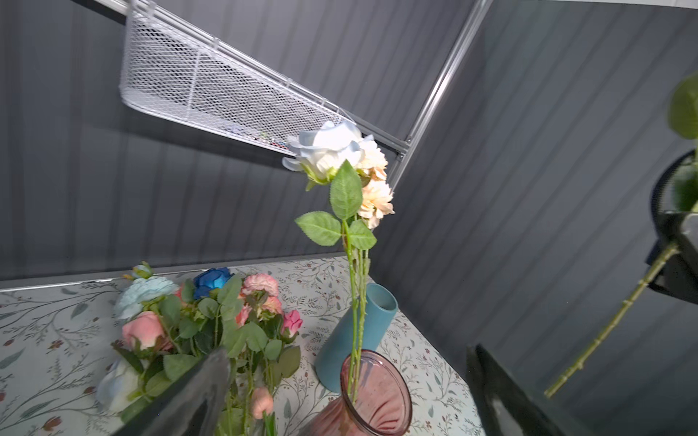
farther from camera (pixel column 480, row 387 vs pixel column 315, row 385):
Pixel column 315, row 385.
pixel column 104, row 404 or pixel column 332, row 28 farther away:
Pixel column 332, row 28.
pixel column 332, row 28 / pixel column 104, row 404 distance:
0.711 m.
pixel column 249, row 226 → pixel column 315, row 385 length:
0.403 m.
